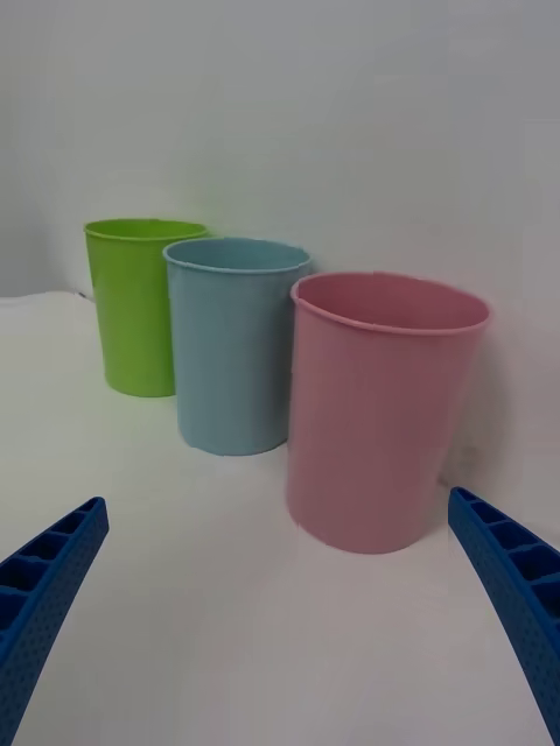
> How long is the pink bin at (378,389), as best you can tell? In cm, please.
26.1 cm
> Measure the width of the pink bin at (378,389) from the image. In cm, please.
13.6 cm
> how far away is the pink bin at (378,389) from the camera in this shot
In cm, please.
33.7 cm
